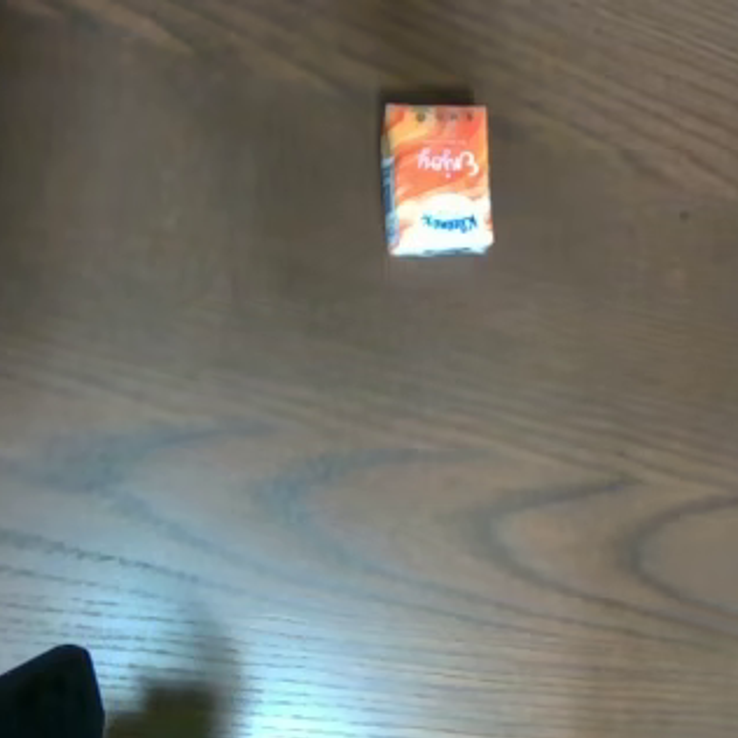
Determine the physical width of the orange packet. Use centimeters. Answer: 5.3 cm
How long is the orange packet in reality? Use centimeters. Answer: 7.6 cm
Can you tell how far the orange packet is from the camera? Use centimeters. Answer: 38.9 cm
